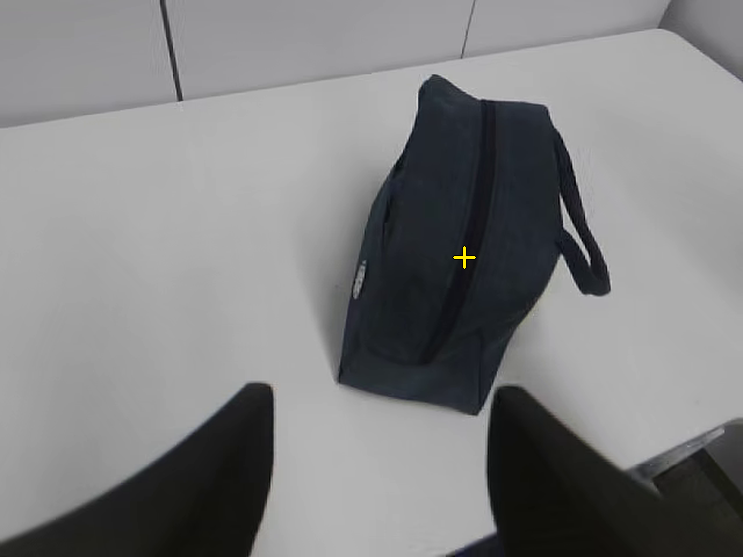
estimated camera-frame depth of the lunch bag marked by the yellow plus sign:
13.6 in
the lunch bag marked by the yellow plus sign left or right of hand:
right
